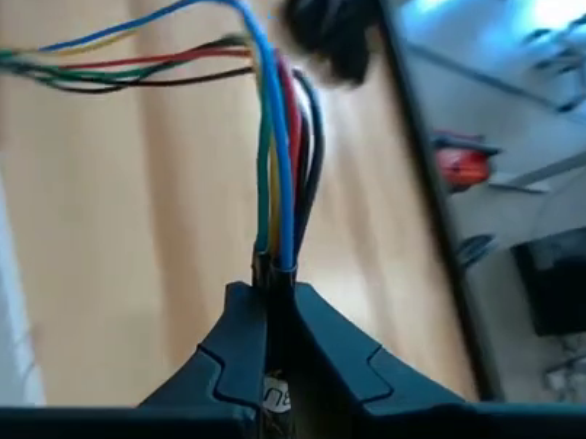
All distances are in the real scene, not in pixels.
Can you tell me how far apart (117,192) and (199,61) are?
15.1 cm

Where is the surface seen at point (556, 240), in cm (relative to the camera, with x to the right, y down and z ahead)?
(114.4, 9.5, 216.6)

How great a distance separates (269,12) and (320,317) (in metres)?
0.458

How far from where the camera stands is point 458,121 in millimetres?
2437

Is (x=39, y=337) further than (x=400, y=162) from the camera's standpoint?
No

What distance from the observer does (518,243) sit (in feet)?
7.575

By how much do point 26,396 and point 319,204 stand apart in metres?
0.286

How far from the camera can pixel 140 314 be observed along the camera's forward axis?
11.86 inches

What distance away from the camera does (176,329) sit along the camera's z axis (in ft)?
1.035

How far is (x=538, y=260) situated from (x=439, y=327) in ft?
6.339

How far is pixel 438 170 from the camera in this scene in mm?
564

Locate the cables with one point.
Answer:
(274, 191)

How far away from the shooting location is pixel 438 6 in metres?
2.762

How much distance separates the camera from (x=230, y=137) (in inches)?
15.59

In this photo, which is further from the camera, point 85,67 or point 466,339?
point 466,339

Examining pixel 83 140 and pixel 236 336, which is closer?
pixel 236 336

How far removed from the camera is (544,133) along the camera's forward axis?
9.618ft

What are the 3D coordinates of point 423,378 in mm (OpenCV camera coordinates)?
(18, 22, 66)
